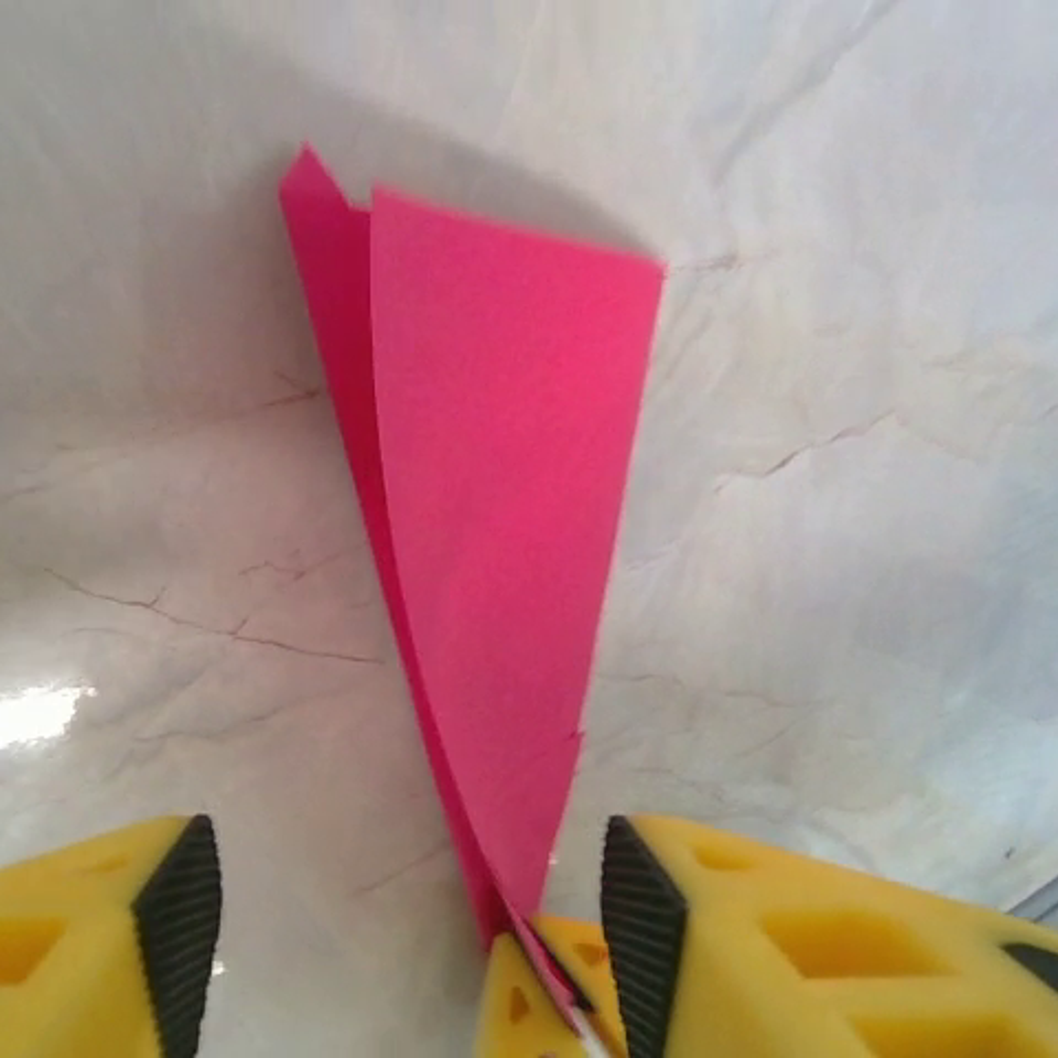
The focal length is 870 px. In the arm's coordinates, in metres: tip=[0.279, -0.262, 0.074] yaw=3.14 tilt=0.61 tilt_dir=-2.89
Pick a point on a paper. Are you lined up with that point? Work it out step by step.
Paper: pixel (503, 486)
Going straight down, the gripper lands at: (207, 667)
Error right in the image ≈ 0.057 m
Error up in the image ≈ 0.022 m
Image right, in the arm's axes = (cos(yaw), sin(yaw)) = (cos(3.14), sin(3.14)) = (-1.000, 0.002)
Image up, in the arm's axes = (-sin(yaw), cos(yaw)) = (-0.002, -1.000)
Move = error right · image right + error up · image up = 0.057 · (-1.000, 0.002) + 0.022 · (-0.002, -1.000) = (-0.057, -0.022) m
Target = tip + move = (0.279, -0.262) + (-0.057, -0.022) = (0.222, -0.284) m
Length of the move = √((-0.057)² + (-0.022)²) = 0.061 m
Lined up (within 0.02 m)? 0.061 ≥ 0.02, so no
